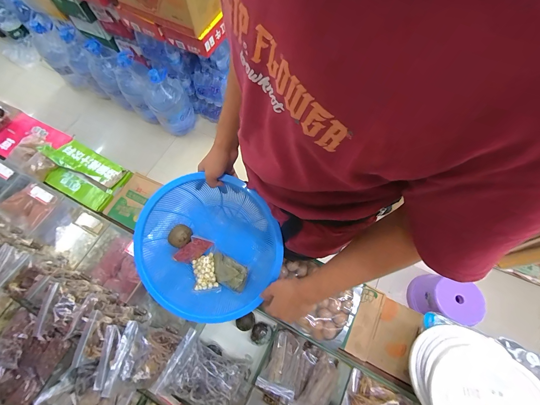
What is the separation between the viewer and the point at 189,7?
96.0 centimetres

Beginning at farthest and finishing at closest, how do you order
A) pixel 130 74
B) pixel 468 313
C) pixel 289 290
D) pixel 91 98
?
pixel 91 98
pixel 130 74
pixel 468 313
pixel 289 290

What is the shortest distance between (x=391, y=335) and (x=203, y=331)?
534 mm

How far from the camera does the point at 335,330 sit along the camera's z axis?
1.959 feet

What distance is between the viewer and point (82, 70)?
4.988 ft

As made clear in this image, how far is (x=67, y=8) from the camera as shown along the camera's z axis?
127.0cm

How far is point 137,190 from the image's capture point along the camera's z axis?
857 millimetres

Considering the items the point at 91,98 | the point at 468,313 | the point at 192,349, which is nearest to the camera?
the point at 192,349

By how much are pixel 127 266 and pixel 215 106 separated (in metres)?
1.168

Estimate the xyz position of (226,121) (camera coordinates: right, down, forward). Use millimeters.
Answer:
(-90, -167, 494)

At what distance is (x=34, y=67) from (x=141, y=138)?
3.575 feet

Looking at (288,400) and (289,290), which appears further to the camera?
(288,400)

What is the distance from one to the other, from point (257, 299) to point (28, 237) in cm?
72.6

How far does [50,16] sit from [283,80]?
6.573ft

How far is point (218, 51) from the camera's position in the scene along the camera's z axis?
4.120 feet

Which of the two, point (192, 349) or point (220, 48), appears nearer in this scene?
point (192, 349)

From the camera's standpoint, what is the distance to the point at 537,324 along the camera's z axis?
116.2 centimetres

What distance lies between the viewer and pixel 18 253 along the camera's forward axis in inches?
23.73

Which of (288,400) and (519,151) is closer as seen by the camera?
(519,151)

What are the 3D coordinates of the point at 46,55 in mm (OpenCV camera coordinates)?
(-1420, -932, 1521)

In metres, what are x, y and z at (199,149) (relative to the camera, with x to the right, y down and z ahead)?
(-0.505, -0.379, 1.711)

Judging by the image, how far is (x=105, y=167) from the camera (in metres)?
0.876

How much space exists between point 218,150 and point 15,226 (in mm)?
755
